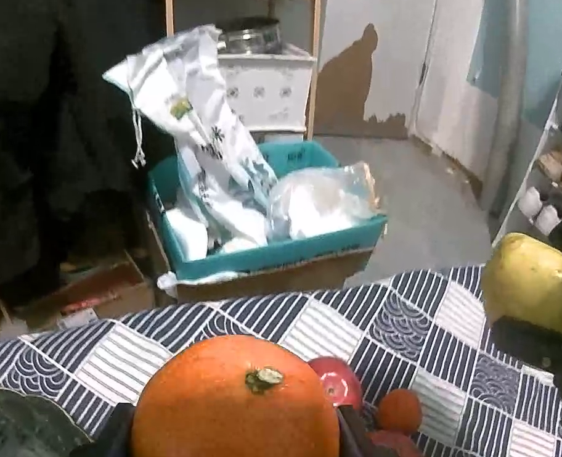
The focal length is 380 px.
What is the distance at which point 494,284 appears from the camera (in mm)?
171

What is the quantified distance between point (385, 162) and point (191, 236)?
129.6cm

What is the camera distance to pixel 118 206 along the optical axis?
58.9cm

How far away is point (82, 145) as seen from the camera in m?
0.524

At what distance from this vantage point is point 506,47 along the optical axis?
1.228m

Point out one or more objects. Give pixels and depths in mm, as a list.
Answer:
- teal box [271,259]: 541 mm
- red apple [338,382]: 295 mm
- mango [537,278]: 156 mm
- patterned cloth [468,340]: 430 mm

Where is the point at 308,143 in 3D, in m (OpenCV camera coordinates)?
(0.059, -0.180, 0.782)

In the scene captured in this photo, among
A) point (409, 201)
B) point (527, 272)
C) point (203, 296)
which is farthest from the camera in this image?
point (409, 201)

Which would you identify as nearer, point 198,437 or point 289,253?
point 198,437

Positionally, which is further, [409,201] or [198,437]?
[409,201]

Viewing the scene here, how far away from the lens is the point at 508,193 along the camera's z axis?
4.572 feet

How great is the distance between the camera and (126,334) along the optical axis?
342 mm

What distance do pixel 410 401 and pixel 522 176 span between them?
1.391m

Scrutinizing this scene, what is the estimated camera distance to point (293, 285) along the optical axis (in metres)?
0.598

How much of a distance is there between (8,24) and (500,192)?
5.433 ft

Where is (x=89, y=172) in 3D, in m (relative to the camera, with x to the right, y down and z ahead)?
(-0.296, -0.099, 0.540)

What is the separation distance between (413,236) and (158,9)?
3.375 feet

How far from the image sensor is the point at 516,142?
1.313 m
